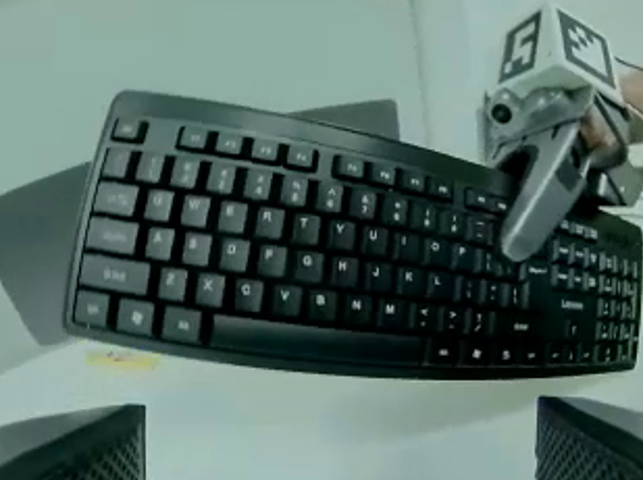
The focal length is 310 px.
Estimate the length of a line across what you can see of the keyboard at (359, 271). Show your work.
Physical span ≈ 13.1 cm
Edges: (343, 372), (382, 138)
Span in pixels = sqrt((382 - 343)^2 + (372 - 138)^2) = 237 px
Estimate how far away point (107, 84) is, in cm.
53.0
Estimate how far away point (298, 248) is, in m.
0.155
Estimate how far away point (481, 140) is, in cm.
101.0
